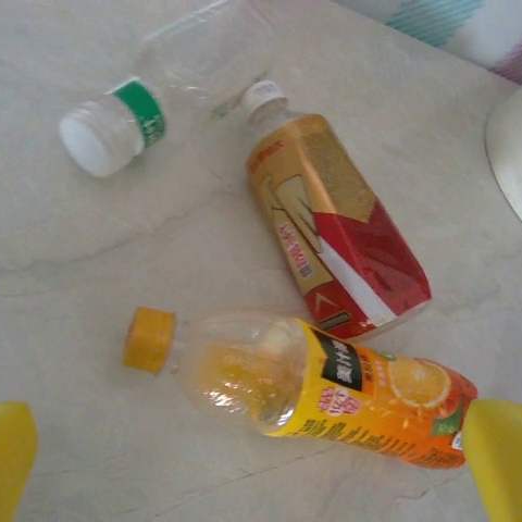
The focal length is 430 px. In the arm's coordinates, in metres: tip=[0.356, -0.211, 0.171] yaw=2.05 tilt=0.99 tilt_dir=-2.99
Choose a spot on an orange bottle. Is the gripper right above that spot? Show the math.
Orange bottle: pixel (262, 369)
Where the gripper would land: (118, 451)
Offset right in the picture: about 0.055 m
Offset up in the picture: about 0.036 m
Picture right, in the arm's axes = (cos(yaw), sin(yaw)) = (cos(2.05), sin(2.05)) = (-0.461, 0.887)
Picture up, in the arm's axes = (-sin(yaw), cos(yaw)) = (-0.887, -0.461)
Move = offset right * picture right + offset up * picture up = 0.055 * (-0.461, 0.887) + 0.036 * (-0.887, -0.461) = (-0.057, 0.032) m
Target = tip + move = (0.356, -0.211) + (-0.057, 0.032) = (0.299, -0.179) m
Distance to move = sqrt((-0.057)^2 + 0.032^2) = 0.065 m
Lined up (within 0.02 m)? 0.065 >= 0.02, so no
